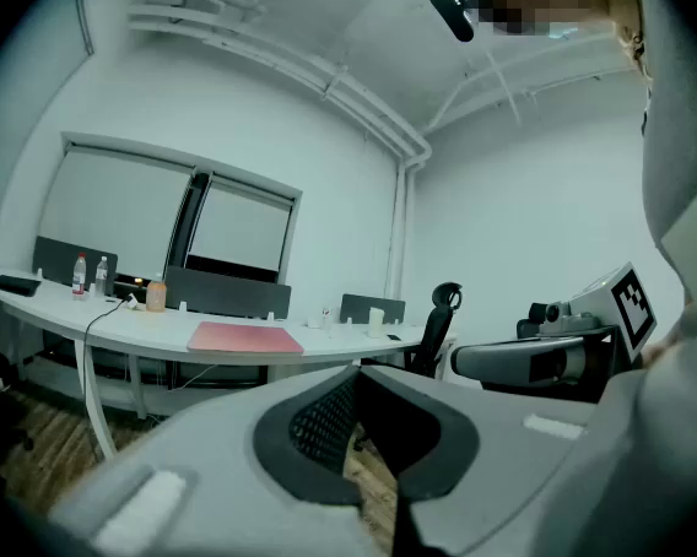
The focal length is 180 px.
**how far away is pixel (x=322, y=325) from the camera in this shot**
1.2 m

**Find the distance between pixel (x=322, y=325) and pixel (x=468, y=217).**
1.7 m

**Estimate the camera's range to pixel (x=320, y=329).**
1.2 m

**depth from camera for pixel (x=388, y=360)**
1.9 m

